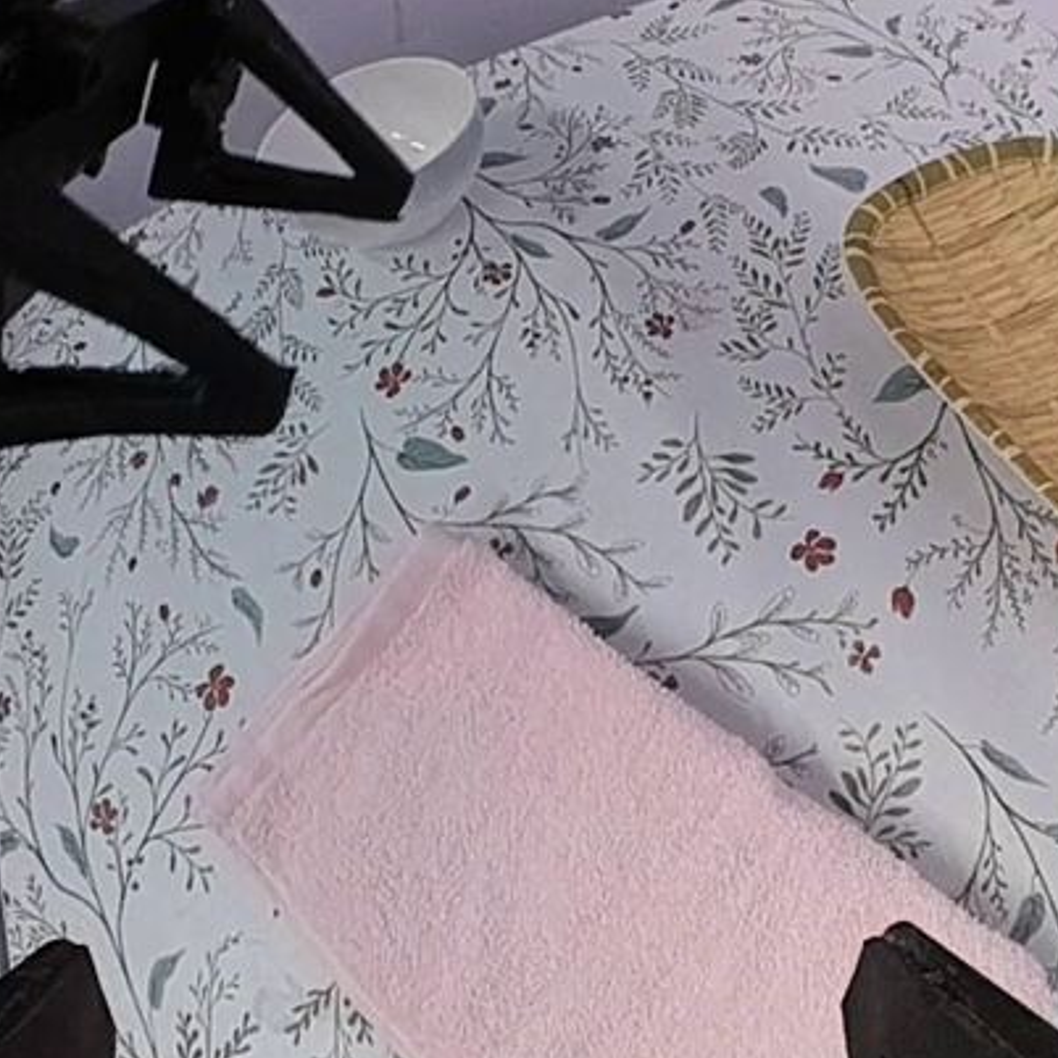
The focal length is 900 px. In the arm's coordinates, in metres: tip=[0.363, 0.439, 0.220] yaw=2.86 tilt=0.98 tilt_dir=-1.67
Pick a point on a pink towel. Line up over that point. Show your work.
Pink towel: pixel (601, 925)
Going straight down, the gripper lands at: (648, 989)
Gap right in the image ≈ -0.014 m
Gap up in the image ≈ 0.024 m
Image right, in the arm's axes = (cos(yaw), sin(yaw)) = (cos(2.86), sin(2.86)) = (-0.961, 0.278)
Image up, in the arm's axes = (-sin(yaw), cos(yaw)) = (-0.278, -0.961)
Move = gap right × image right + gap up × image up = -0.014 × (-0.961, 0.278) + 0.024 × (-0.278, -0.961) = (0.007, -0.027) m
Target = tip + move = (0.363, 0.439) + (0.007, -0.027) = (0.370, 0.412) m
Distance to move = √(0.007² + (-0.027)²) = 0.028 m
Lined up before the move (within 0.02 m)? 0.028 ≥ 0.02, so no
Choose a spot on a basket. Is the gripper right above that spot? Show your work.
Basket: pixel (1056, 303)
Going straight down, the gripper lands at: (648, 989)
Gap right in the image ≈ 0.216 m
Gap up in the image ≈ 0.245 m
Image right, in the arm's axes = (cos(yaw), sin(yaw)) = (cos(2.86), sin(2.86)) = (-0.961, 0.278)
Image up, in the arm's axes = (-sin(yaw), cos(yaw)) = (-0.278, -0.961)
Move = gap right × image right + gap up × image up = 0.216 × (-0.961, 0.278) + 0.245 × (-0.278, -0.961) = (-0.276, -0.175) m
Target = tip + move = (0.363, 0.439) + (-0.276, -0.175) = (0.087, 0.264) m
Distance to move = √((-0.276)² + (-0.175)²) = 0.327 m
Lined up (within 0.02 m)? 0.327 ≥ 0.02, so no
